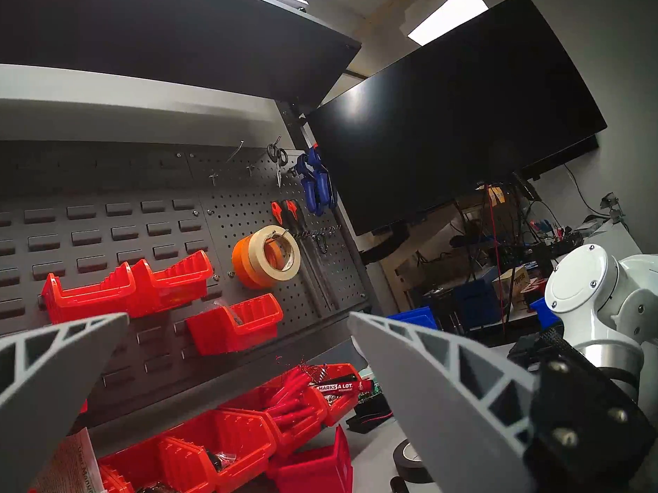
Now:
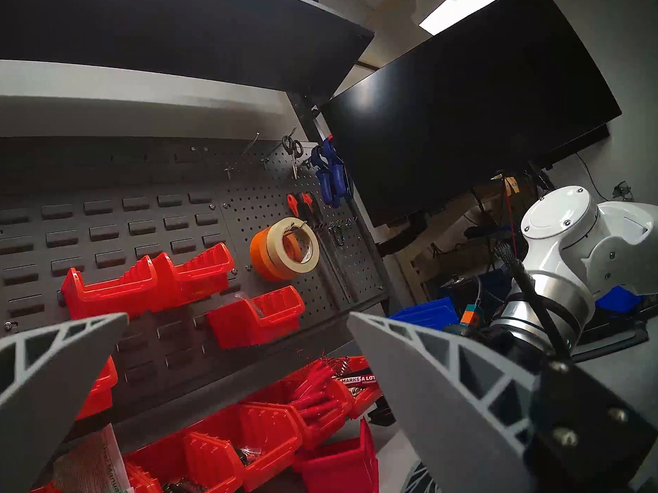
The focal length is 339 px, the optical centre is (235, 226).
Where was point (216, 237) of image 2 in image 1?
[198, 243]
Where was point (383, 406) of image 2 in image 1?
[362, 412]
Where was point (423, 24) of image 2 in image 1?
[412, 35]
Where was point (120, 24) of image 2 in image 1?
[108, 31]
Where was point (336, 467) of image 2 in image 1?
[309, 474]
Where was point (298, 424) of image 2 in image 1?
[273, 431]
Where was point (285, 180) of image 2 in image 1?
[270, 188]
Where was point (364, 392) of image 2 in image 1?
[340, 400]
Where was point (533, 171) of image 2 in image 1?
[519, 182]
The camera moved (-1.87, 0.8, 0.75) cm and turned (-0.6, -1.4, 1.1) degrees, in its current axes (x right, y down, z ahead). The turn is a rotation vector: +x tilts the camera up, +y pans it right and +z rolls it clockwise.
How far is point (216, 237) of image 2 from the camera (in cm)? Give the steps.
In image 1: (198, 243)
Lens distortion: small
With the camera's turn undone = (198, 243) rotated by (0.6, 1.4, -1.1) degrees = (207, 240)
Disparity in x = 207 − 216 = -9 px, too small to triangulate
Estimated depth ≈ 73.0 cm
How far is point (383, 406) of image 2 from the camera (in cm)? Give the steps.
In image 1: (362, 412)
Lens distortion: too large to triangulate
Estimated depth ≈ 66.5 cm
